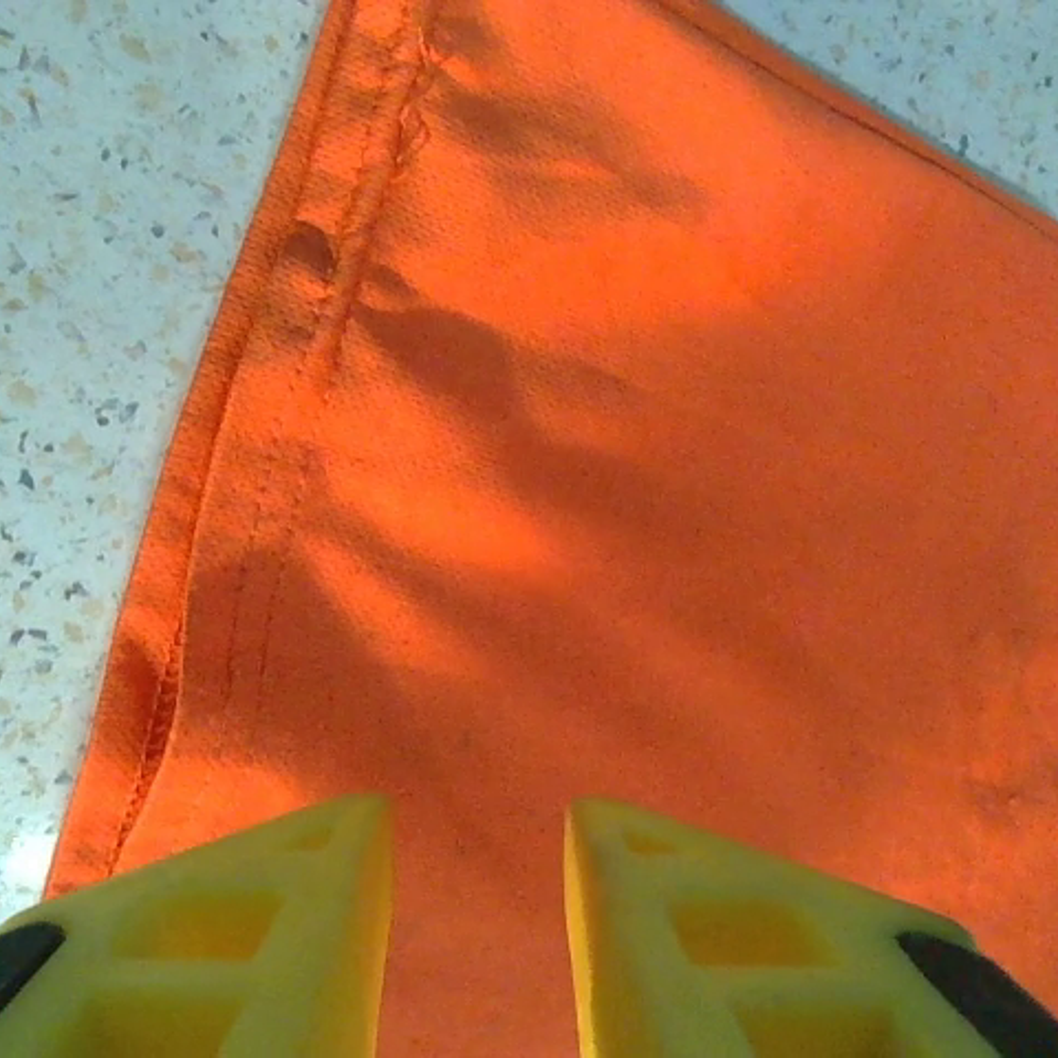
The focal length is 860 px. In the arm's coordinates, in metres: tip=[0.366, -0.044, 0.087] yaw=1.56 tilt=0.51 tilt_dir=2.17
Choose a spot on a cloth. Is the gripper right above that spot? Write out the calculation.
Cloth: at (642, 441)
Where the gripper would land: (315, 643)
Offset right in the image: about 0.069 m
Offset up in the image: about 0.035 m
Image right, in the arm's axes = (cos(yaw), sin(yaw)) = (cos(1.56), sin(1.56)) = (0.011, 1.000)
Image up, in the arm's axes = (-sin(yaw), cos(yaw)) = (-1.000, 0.011)
Move = offset right * image right + offset up * image up = 0.069 * (0.011, 1.000) + 0.035 * (-1.000, 0.011) = (-0.034, 0.069) m
New position = tip + move = (0.366, -0.044) + (-0.034, 0.069) = (0.332, 0.025) m
Distance to move = sqrt((-0.034)^2 + 0.069^2) = 0.077 m
Lined up (within 0.02 m)? 0.077 >= 0.02, so no
